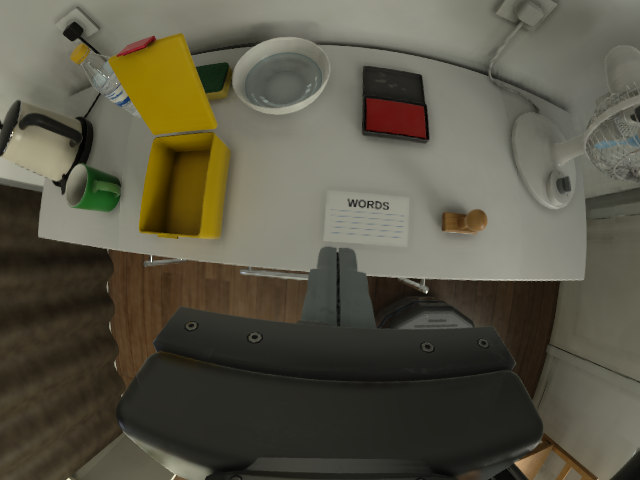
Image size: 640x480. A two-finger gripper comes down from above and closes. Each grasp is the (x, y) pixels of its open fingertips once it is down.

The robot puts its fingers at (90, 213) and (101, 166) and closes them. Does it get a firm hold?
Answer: Yes

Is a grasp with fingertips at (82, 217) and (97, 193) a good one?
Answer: No

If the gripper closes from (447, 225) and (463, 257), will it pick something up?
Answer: No

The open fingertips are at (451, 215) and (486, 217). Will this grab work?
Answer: Yes

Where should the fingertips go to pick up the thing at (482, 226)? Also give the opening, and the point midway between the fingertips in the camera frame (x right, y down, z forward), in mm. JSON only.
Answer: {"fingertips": [[466, 204], [472, 239]], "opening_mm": 51, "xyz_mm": [217, -26, 326]}

